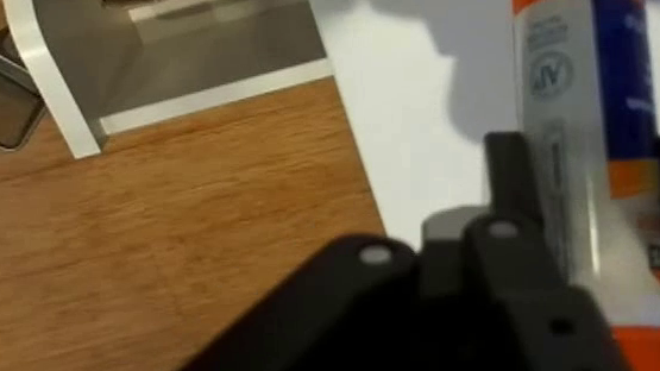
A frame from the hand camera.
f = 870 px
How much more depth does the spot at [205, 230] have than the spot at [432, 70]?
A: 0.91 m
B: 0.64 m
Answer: A
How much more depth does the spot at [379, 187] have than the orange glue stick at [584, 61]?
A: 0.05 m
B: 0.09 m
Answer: B
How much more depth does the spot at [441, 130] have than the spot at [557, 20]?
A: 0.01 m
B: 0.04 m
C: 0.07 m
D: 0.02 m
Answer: C
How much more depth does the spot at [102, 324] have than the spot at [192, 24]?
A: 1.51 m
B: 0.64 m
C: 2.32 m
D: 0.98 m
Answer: B
